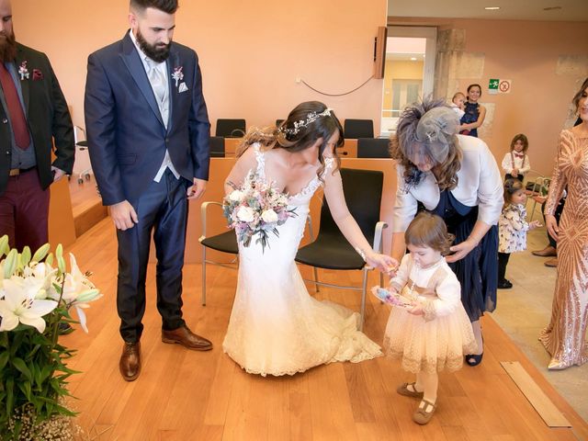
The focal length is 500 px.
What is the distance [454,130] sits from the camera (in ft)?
7.38

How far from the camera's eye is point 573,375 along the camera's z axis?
2.93m

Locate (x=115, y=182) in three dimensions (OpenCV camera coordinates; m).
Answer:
(-0.89, -0.19, 2.48)

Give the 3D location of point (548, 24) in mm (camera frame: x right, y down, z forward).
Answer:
(5258, -4045, 10227)

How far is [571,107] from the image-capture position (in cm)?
1033

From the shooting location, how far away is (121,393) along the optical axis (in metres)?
2.61

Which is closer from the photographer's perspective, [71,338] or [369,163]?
[71,338]

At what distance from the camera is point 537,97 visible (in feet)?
34.4

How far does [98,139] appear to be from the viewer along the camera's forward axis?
2410 mm

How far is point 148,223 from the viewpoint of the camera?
2.69m

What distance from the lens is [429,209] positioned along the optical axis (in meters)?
2.66

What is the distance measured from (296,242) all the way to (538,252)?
338 centimetres

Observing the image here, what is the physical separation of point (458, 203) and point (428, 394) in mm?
980

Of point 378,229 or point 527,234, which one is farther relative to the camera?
point 527,234

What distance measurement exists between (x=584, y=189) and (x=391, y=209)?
69.3 inches

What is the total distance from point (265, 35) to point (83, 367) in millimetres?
6251

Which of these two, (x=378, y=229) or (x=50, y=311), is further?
(x=378, y=229)

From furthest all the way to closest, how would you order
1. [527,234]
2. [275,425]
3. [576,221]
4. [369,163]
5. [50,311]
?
[527,234] → [369,163] → [576,221] → [275,425] → [50,311]

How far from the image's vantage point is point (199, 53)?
25.5 ft

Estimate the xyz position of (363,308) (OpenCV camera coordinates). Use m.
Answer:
(0.44, 0.56, 3.17)

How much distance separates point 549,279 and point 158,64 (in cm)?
377

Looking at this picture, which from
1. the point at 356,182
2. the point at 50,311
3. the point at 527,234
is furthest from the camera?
the point at 527,234

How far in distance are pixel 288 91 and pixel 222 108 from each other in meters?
1.12
